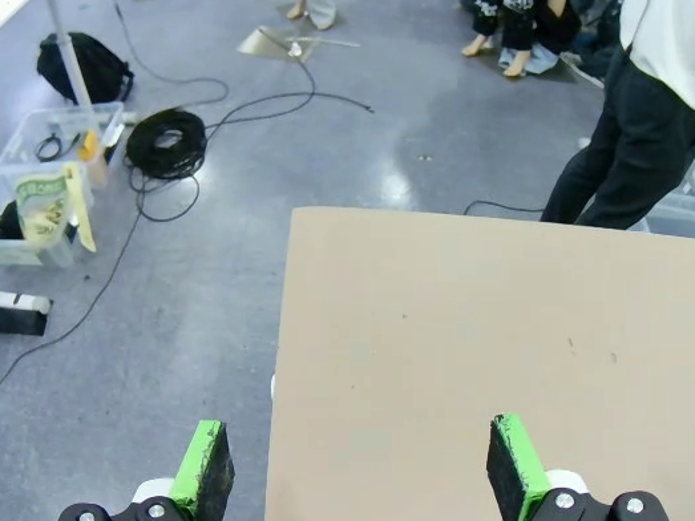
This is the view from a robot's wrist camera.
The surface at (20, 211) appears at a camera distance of 1386mm.
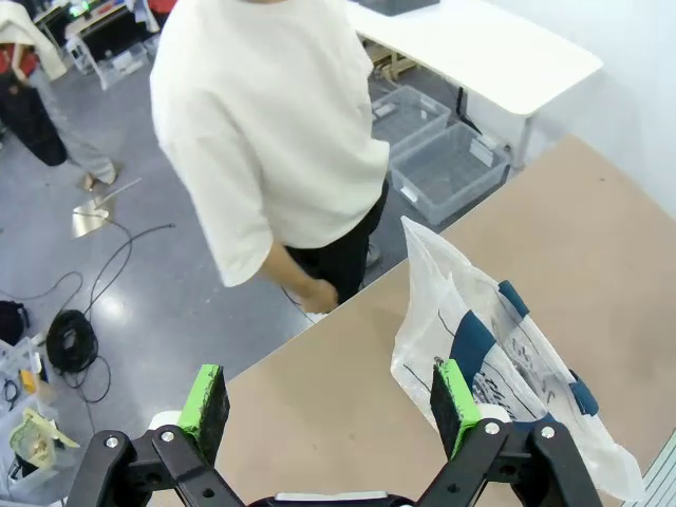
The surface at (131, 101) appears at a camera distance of 2741mm.
